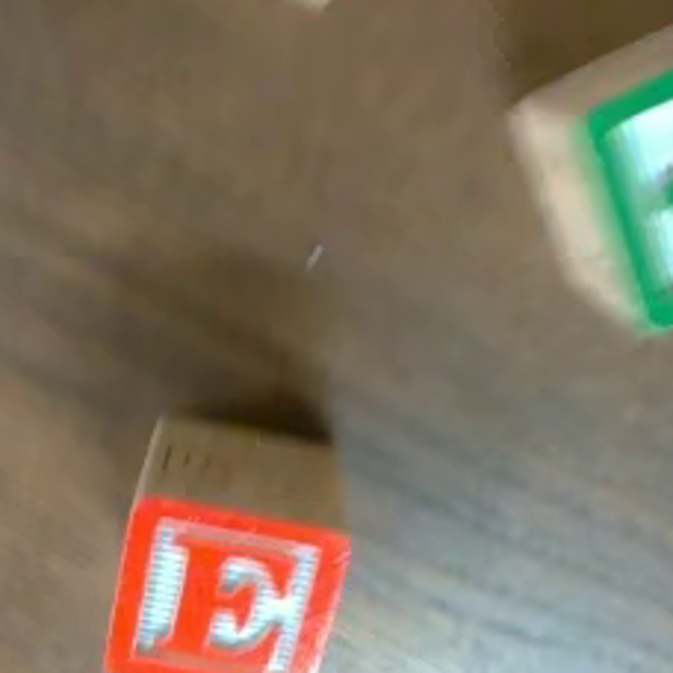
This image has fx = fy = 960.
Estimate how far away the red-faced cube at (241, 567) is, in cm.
13.2
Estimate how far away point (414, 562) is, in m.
0.166
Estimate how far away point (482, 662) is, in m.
0.174
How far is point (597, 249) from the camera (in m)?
0.123
